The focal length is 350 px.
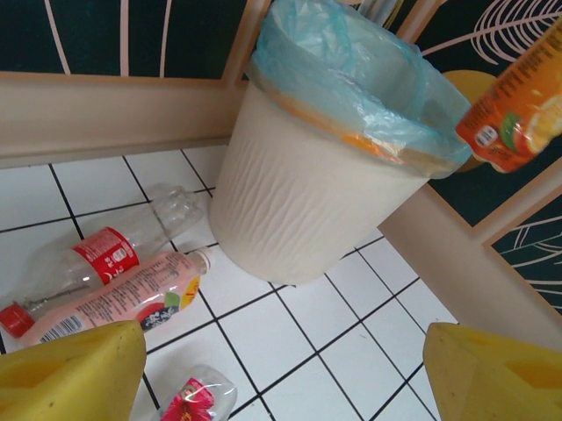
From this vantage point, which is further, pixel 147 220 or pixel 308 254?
pixel 147 220

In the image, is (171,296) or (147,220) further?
(147,220)

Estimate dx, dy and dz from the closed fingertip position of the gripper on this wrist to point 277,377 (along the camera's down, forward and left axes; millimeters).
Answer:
(163, 319, 3)

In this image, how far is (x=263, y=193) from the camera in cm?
39.7

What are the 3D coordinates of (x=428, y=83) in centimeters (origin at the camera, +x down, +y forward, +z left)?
(-17.4, 46.5, -20.2)

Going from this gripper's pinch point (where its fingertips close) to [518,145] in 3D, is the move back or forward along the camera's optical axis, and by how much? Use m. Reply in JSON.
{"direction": "forward", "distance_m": 0.135}

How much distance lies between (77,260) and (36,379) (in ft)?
1.055

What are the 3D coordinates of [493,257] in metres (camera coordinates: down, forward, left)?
(0.080, 0.610, -0.380)

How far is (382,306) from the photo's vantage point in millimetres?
559

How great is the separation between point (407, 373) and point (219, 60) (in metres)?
0.558

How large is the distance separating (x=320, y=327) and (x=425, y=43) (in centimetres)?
52.5

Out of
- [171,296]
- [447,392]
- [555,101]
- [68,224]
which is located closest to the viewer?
[447,392]

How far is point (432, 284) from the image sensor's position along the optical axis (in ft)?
2.292

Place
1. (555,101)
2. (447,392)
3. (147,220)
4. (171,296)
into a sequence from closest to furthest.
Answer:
(447,392) → (555,101) → (171,296) → (147,220)

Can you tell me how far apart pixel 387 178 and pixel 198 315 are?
0.272 m

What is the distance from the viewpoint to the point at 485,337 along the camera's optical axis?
0.264 ft

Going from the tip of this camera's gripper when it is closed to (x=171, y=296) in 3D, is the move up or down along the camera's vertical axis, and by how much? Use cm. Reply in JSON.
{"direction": "down", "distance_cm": 5.4}

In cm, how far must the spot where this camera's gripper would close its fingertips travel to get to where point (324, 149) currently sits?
24.5

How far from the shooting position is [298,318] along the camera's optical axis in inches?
18.83

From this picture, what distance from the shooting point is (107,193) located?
48.3 cm

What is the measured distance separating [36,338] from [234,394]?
0.180 metres

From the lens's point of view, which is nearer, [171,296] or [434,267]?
[171,296]

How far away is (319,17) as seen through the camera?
43.7 cm

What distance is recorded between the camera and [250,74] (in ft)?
1.196

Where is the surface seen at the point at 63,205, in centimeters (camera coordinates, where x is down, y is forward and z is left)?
(-0.9, 44.3, 27.7)

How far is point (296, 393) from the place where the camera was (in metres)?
0.409
